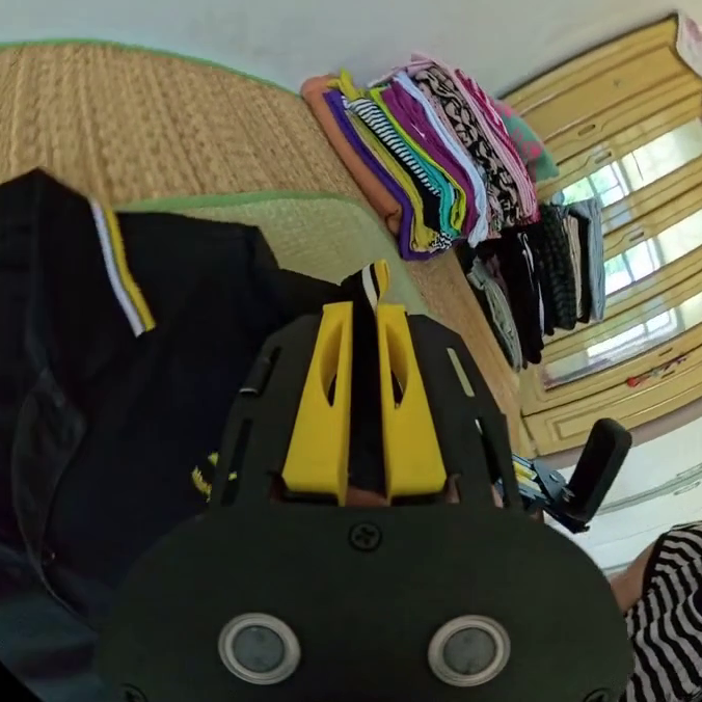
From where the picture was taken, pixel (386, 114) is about 14.5 in away.
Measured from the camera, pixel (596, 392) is 43.7 in away.
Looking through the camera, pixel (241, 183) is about 9.7 in away.
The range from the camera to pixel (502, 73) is 23.8 in.
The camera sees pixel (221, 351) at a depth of 7.1 in.
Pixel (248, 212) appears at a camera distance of 9.5 in.
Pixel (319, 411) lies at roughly 3.1 in from the camera.
